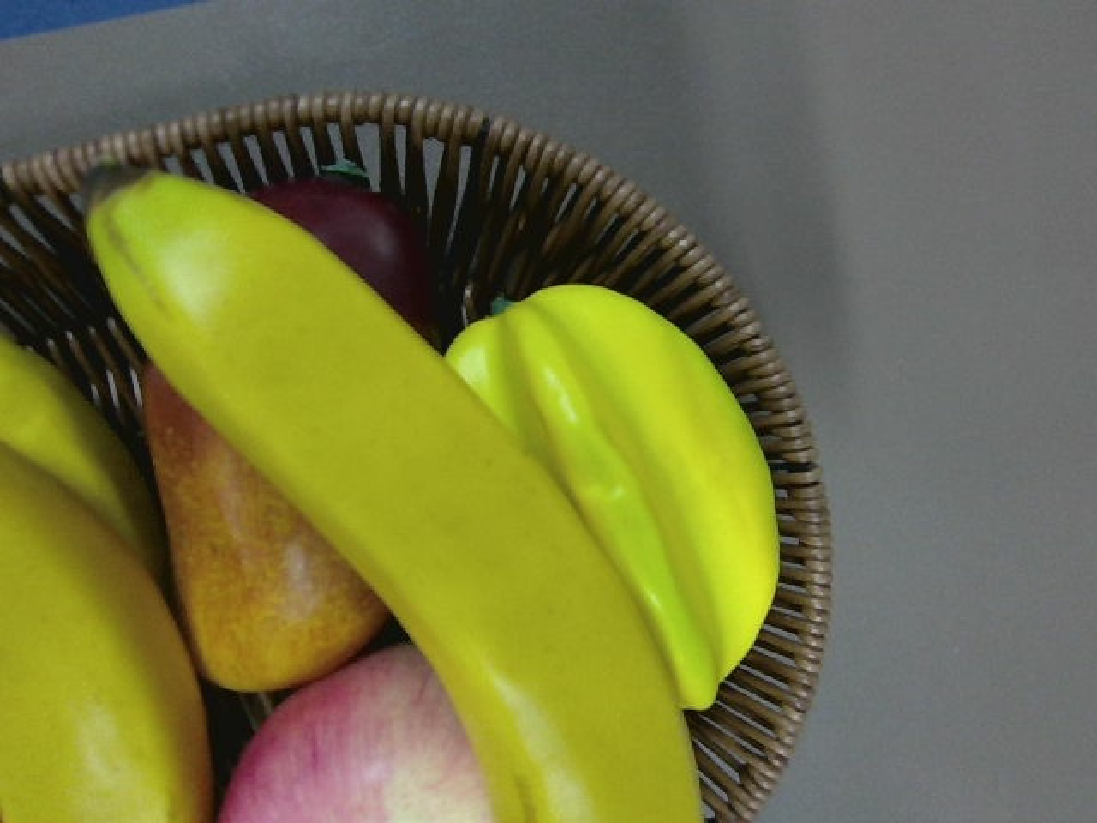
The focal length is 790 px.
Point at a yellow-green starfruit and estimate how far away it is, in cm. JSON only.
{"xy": [635, 448], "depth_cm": 16.3}
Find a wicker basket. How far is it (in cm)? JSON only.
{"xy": [513, 187], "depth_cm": 18.7}
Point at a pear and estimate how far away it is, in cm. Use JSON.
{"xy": [239, 564], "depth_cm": 16.6}
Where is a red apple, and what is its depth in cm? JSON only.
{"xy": [371, 748], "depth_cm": 16.4}
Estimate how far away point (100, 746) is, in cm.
15.4
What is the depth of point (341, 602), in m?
0.173
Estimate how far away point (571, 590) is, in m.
0.138
